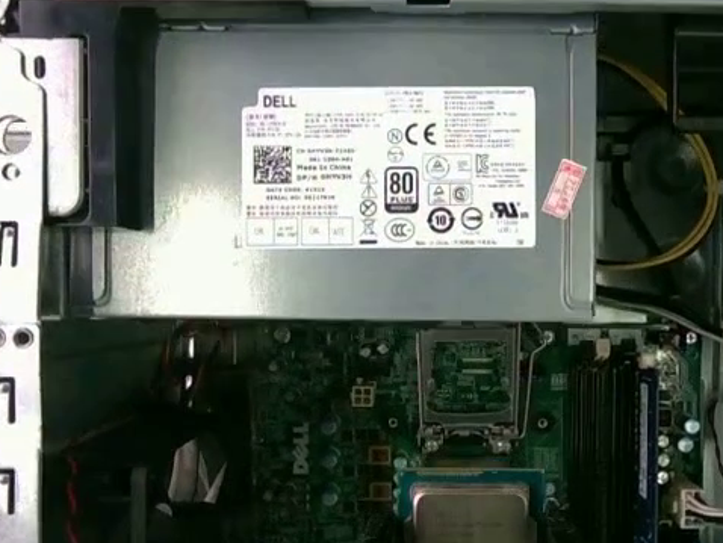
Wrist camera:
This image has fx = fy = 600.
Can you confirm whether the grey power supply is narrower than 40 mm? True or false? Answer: False
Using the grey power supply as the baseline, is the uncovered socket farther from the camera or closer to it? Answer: Farther
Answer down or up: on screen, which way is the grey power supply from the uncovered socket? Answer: Up
